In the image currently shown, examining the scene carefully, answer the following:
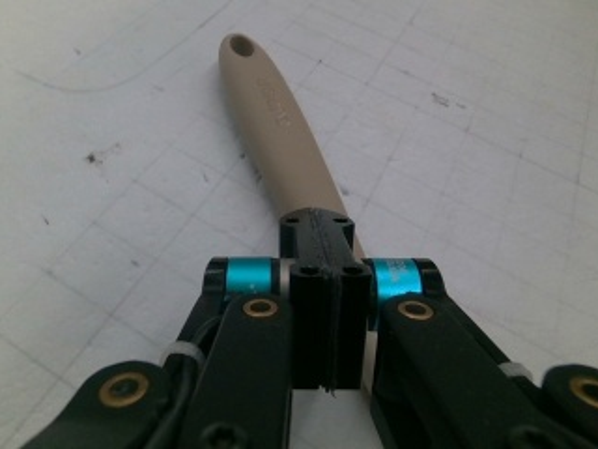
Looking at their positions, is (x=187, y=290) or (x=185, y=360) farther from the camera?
(x=187, y=290)

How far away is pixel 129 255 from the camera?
12.1 cm

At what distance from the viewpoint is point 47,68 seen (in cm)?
15.4

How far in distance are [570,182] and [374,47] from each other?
10.4cm

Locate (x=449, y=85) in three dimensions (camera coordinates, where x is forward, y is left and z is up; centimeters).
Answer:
(19.3, -7.0, 6.5)

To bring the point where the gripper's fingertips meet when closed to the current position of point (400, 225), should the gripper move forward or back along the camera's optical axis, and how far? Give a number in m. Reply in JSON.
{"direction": "forward", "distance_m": 0.031}

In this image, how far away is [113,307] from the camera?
0.366ft

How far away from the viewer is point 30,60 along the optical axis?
0.155 meters

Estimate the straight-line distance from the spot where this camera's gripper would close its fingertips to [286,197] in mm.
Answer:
17

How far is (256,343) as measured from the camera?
6.0 cm

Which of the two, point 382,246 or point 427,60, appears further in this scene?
point 427,60

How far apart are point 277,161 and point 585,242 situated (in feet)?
0.395

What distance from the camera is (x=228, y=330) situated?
0.206ft

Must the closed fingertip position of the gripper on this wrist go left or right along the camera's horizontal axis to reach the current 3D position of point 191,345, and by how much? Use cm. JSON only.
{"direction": "left", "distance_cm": 1.9}

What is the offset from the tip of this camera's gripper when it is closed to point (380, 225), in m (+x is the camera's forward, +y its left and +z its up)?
(0.030, -0.026, 0.007)

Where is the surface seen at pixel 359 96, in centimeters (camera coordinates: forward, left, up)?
(17.8, -2.6, 5.6)

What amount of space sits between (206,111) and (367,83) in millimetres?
74

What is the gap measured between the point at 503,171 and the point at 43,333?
17.2cm

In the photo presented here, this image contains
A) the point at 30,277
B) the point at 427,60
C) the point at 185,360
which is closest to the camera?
the point at 185,360

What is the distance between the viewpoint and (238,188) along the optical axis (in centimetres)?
14.1

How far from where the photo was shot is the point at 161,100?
0.156 m

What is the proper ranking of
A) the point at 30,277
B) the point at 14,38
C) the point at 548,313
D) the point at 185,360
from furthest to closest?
the point at 14,38 > the point at 548,313 > the point at 30,277 > the point at 185,360

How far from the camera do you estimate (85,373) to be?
10.1 cm

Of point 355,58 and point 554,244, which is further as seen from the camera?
point 355,58

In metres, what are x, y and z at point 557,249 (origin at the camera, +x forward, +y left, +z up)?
(0.153, -0.094, -0.009)

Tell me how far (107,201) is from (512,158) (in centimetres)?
15.9

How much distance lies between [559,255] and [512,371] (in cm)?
11.1
